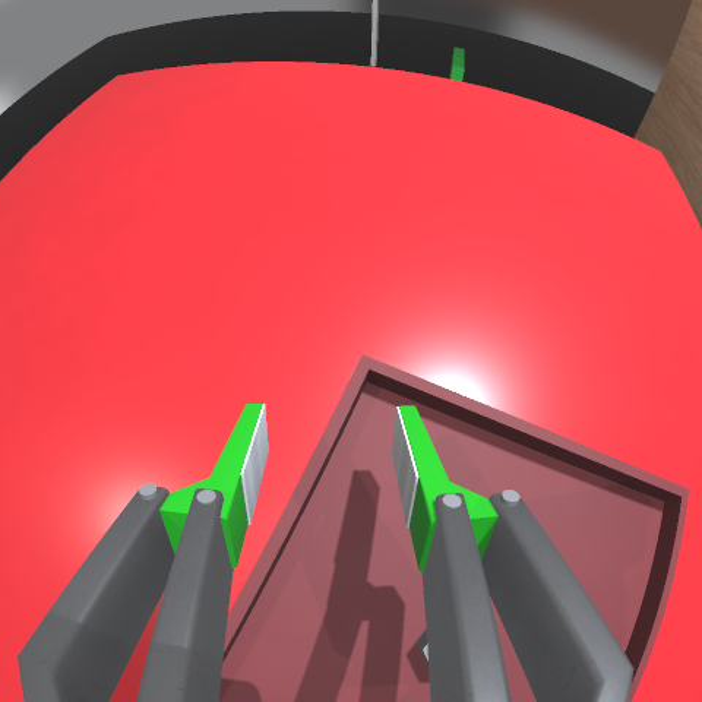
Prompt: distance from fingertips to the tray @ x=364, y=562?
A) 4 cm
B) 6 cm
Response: B)

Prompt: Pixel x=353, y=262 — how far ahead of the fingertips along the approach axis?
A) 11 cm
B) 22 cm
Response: A)

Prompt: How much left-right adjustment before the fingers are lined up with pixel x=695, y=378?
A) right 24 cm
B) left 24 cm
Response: A)

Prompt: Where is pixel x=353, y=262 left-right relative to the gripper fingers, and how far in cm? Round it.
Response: right 1 cm

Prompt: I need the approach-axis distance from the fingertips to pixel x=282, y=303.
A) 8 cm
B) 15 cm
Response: A)

